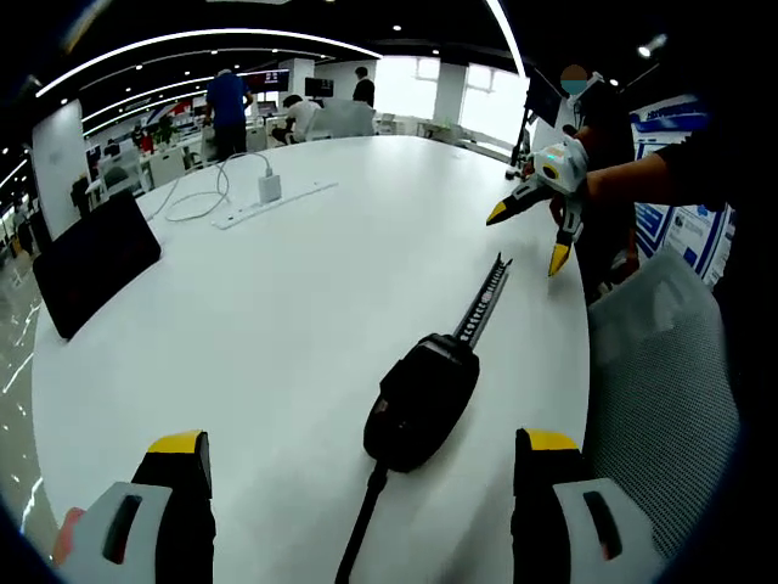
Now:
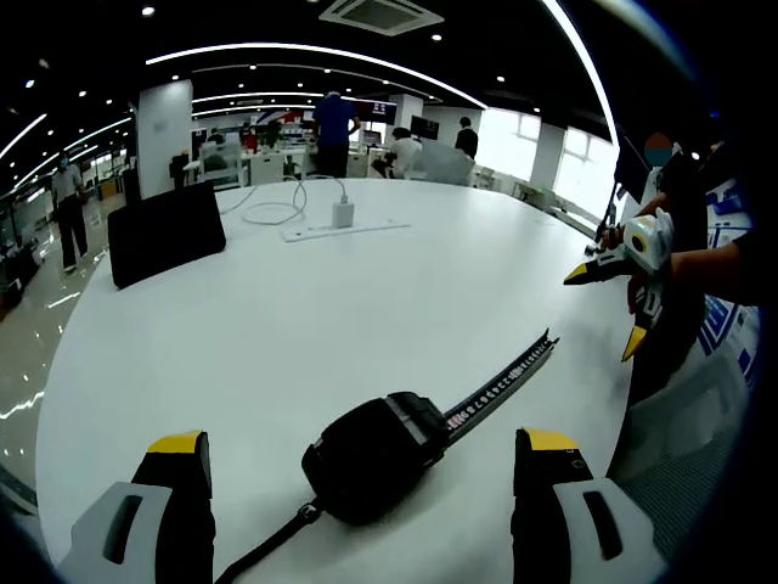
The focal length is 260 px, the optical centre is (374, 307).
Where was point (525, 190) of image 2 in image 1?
[430, 128]
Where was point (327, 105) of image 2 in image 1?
[220, 85]
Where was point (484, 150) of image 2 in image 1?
[382, 97]
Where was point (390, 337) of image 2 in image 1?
[364, 293]
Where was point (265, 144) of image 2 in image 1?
[161, 141]
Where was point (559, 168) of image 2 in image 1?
[463, 103]
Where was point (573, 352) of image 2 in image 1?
[524, 270]
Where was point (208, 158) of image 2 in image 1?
[108, 173]
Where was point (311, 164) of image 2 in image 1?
[210, 149]
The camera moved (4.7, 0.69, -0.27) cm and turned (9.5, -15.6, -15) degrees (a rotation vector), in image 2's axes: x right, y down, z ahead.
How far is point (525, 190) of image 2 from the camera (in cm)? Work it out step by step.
Match in image 1: (430, 128)
Lens distortion: too large to triangulate
Depth ≈ 391.9 cm
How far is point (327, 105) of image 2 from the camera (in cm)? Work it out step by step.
Match in image 1: (220, 85)
Lens distortion: too large to triangulate
Depth ≈ 247.0 cm
